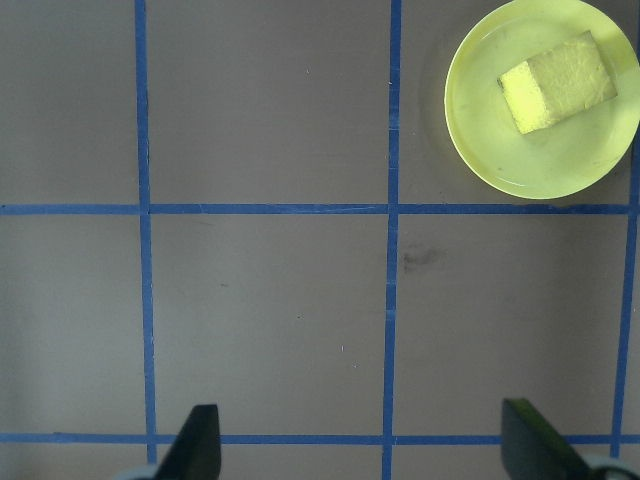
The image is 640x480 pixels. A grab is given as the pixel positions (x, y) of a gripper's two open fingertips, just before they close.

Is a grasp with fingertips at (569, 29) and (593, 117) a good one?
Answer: Yes

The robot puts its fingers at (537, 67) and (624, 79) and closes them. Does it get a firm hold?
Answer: No

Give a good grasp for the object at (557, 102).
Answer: [[531, 48], [577, 121]]

